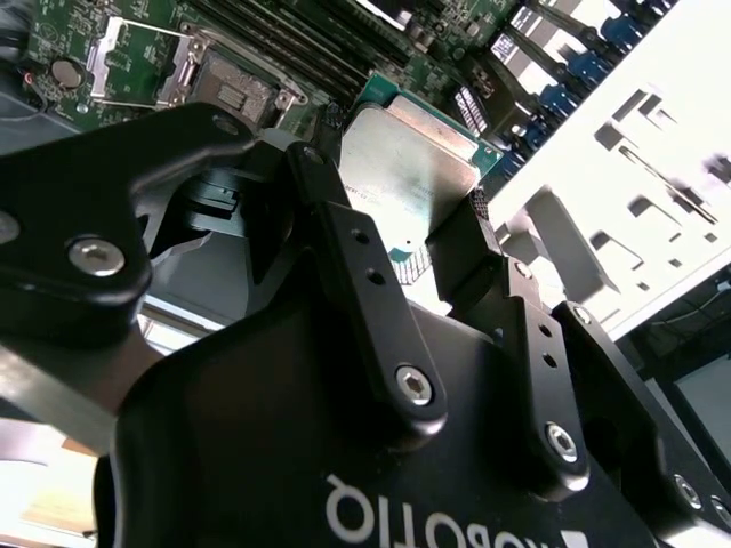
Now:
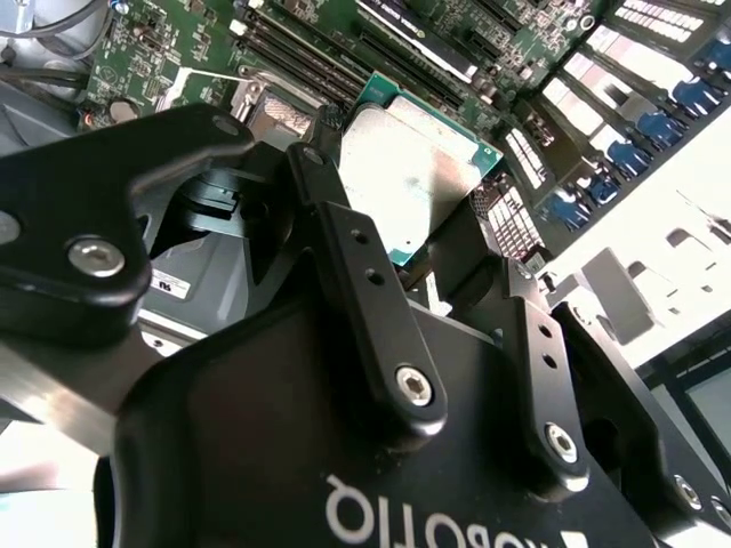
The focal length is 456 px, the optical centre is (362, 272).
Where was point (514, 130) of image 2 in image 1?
[462, 88]
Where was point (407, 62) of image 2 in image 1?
[350, 17]
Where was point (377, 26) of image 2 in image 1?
out of view
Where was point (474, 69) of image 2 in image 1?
[410, 17]
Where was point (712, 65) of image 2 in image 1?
[639, 1]
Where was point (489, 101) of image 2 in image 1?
[425, 49]
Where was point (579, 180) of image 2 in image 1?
[514, 128]
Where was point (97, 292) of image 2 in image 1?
on the gripper
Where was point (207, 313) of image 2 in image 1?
hidden
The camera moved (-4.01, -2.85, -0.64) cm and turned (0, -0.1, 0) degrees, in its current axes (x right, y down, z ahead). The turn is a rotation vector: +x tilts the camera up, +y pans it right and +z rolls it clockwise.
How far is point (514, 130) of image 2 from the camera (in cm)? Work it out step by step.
Same point in image 1: (462, 88)
Lens distortion: small
Without the rotation = (462, 88) rotated by (0, 0.1, 0) degrees = (463, 88)
Disparity in x = 463 - 514 = -51 px
Pixels from centre = 463 - 362 = 101 px
Depth = (focal length × move right - pixels from centre × move ahead) / disparity = (456 × (-4.01) - 101 × (-0.64)) / (-51) = (-1828.56 - (-64.64)) / (-51) = -1763.92 / (-51) = 34.6 cm
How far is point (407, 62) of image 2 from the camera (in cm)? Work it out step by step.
Same point in image 1: (350, 17)
Lens distortion: small
Without the rotation = (350, 17) rotated by (0, 0.1, 0) degrees = (351, 17)
Disparity in x = 351 - 407 = -56 px
Pixels from centre = 351 - 362 = -11 px
Depth = (focal length × move right - pixels from centre × move ahead) / disparity = (456 × (-4.01) - (-11) × (-0.64)) / (-56) = (-1828.56 - 7.04) / (-56) = -1835.6 / (-56) = 32.8 cm
